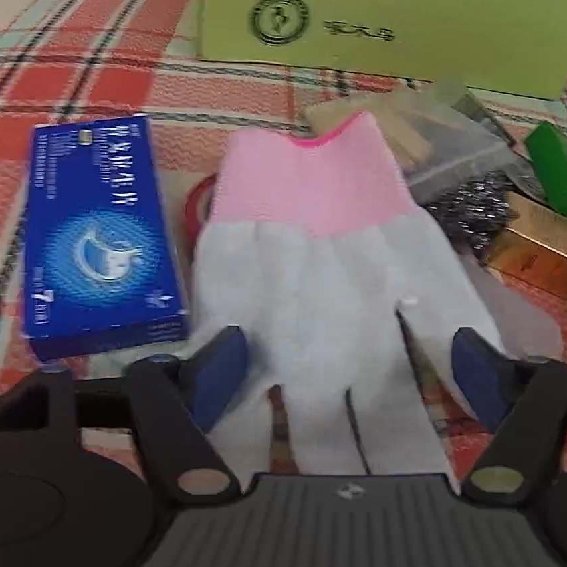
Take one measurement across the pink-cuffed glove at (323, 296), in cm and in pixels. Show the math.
Actual size ≈ 9.5 cm
Endpoints: (192, 301), (478, 292)
Apparent size = √((478 - 192)² + (301 - 292)²) = 286 px
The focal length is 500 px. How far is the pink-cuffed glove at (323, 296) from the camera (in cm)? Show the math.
Distance from the camera = focal length × actual size / apparent size = 500 × 9.5 / 286 = 16.6 cm
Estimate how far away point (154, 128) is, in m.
0.23
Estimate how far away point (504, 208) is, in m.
0.21
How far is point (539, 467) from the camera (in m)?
0.06
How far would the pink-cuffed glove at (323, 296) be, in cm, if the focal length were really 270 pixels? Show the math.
Distance from the camera = focal length × actual size / apparent size = 270 × 9.5 / 286 = 9.0 cm
